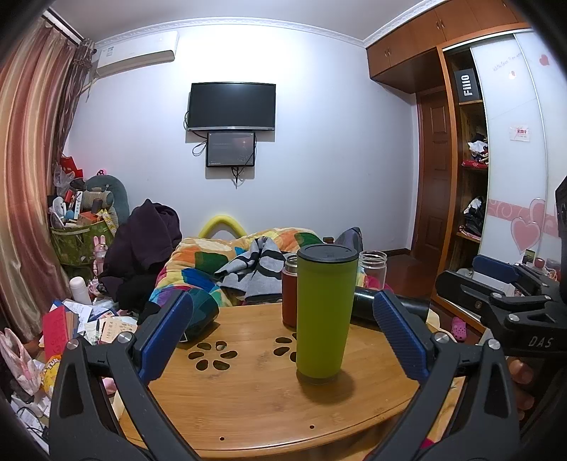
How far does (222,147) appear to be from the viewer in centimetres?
164.1

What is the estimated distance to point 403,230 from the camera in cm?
240.4

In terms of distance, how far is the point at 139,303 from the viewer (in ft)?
2.114

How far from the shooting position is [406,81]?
67.09 inches

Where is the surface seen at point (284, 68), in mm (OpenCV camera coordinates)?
(9, -1507, 1638)

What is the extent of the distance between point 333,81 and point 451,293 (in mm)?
2299

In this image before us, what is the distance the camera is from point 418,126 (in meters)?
2.064

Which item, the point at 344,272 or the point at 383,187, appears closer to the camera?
the point at 344,272

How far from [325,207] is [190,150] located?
1336 millimetres

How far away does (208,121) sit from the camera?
5.108 ft

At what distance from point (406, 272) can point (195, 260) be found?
6.616 feet

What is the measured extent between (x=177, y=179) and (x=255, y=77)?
1.146 meters

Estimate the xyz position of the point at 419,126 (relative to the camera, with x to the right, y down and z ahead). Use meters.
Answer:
(1.639, -1.246, 2.045)

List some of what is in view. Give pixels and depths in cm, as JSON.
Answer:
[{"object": "round bamboo table", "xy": [255, 396], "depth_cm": 21.2}, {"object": "tall green cup", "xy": [324, 315], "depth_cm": 20.8}]

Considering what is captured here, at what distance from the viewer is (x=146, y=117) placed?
144.7cm

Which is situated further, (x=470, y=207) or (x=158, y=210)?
(x=470, y=207)

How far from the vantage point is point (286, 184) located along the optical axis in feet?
6.283

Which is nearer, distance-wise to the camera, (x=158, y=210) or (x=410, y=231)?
(x=158, y=210)
